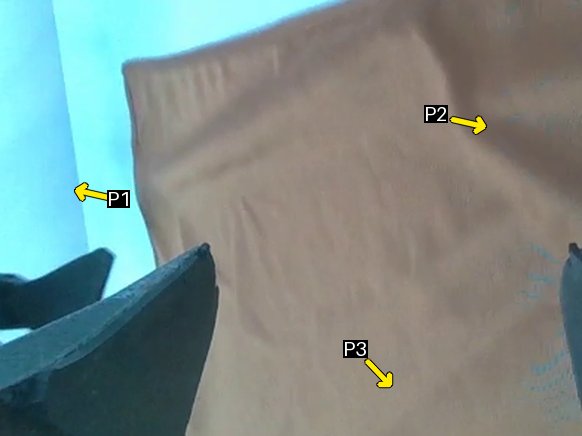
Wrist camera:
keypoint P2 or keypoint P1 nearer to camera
keypoint P2

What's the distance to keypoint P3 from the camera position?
27.2 centimetres

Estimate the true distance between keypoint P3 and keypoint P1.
60.3 centimetres

